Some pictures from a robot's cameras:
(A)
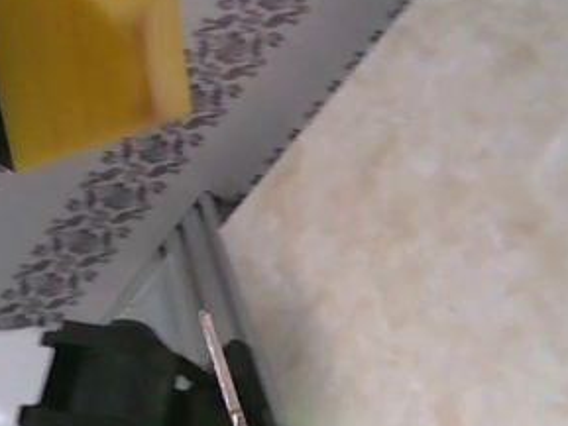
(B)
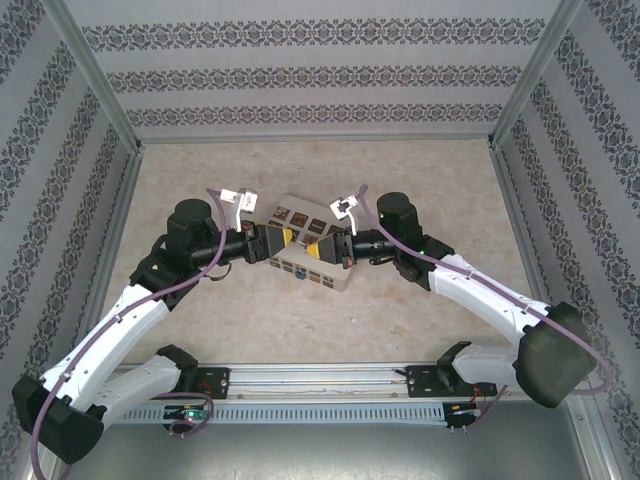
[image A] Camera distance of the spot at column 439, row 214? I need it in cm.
48.0 centimetres.

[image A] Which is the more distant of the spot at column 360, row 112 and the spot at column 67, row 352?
The spot at column 360, row 112.

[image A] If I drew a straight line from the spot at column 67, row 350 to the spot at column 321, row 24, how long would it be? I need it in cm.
40.2 centimetres.

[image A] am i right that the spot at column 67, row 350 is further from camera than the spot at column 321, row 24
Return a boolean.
False

